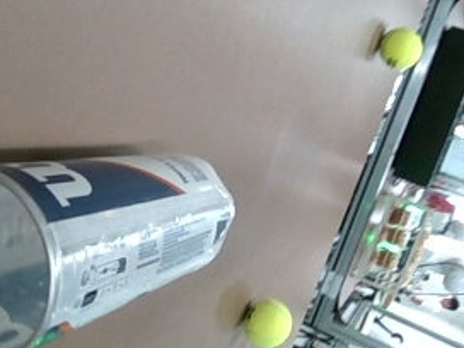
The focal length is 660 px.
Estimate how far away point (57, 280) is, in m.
0.246
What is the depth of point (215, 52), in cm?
47.1
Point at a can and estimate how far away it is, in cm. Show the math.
Location: (98, 249)
Edge pixels: (55, 163), (63, 331)
Span in pixels = √((63 - 55)² + (331 - 163)²) = 168 px
Real span ≈ 6.9 cm
Depth = focal length · real span / span in pixels = 660 · 6.9 / 168 = 27.1 cm
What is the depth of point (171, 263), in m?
0.332
